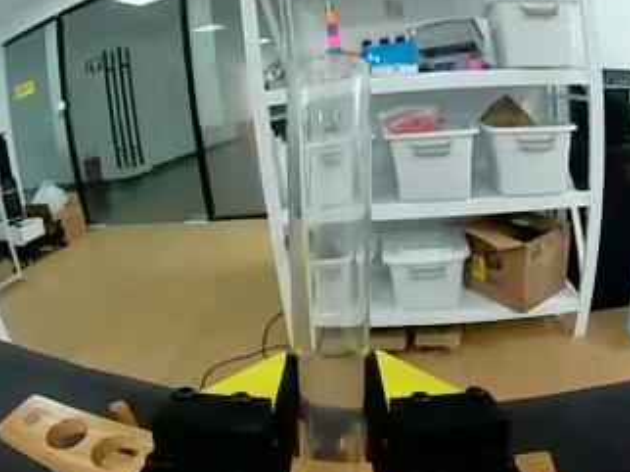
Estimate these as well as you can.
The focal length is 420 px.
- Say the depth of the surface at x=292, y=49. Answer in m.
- 1.653m
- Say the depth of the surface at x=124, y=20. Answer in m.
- 3.205m
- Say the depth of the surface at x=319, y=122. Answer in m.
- 0.087m
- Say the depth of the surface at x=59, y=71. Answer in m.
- 3.530m
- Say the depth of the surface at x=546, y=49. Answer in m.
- 1.034m
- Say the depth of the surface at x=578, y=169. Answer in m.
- 1.342m
